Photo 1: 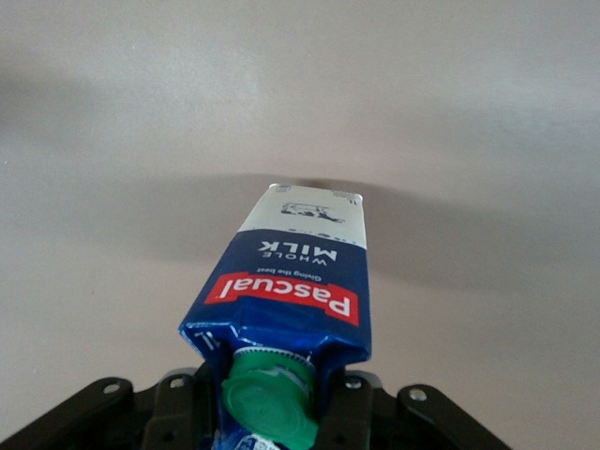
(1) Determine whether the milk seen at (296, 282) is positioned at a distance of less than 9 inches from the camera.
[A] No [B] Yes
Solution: [B]
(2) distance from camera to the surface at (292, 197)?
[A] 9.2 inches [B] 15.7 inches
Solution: [A]
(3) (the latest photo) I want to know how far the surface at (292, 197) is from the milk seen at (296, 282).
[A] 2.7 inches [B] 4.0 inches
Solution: [B]
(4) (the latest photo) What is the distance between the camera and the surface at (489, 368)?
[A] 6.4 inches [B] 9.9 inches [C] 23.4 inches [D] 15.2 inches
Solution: [D]
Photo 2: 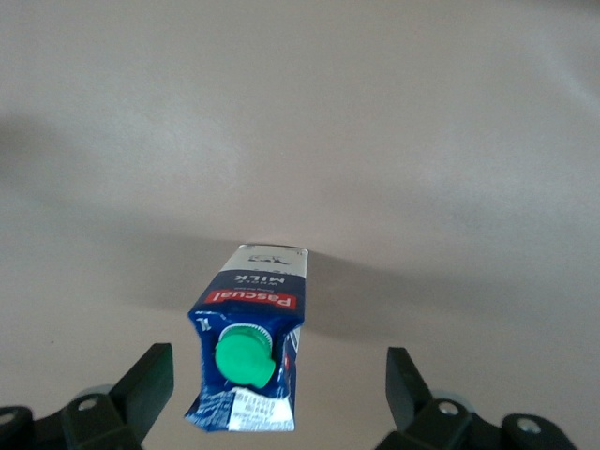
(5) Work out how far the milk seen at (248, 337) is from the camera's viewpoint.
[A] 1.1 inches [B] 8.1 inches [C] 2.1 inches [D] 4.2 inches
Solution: [B]
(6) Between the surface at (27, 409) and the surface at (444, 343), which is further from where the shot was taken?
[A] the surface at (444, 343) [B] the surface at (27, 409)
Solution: [A]
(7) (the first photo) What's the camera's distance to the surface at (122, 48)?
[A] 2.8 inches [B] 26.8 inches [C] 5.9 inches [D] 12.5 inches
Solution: [D]
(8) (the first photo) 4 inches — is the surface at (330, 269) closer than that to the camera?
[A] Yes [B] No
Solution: [B]
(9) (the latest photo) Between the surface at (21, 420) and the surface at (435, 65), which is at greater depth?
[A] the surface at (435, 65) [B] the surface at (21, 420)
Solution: [A]
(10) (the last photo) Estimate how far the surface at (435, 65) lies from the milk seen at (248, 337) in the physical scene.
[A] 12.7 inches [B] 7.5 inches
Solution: [A]
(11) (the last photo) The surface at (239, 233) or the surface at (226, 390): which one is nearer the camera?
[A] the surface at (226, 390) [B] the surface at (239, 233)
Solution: [A]
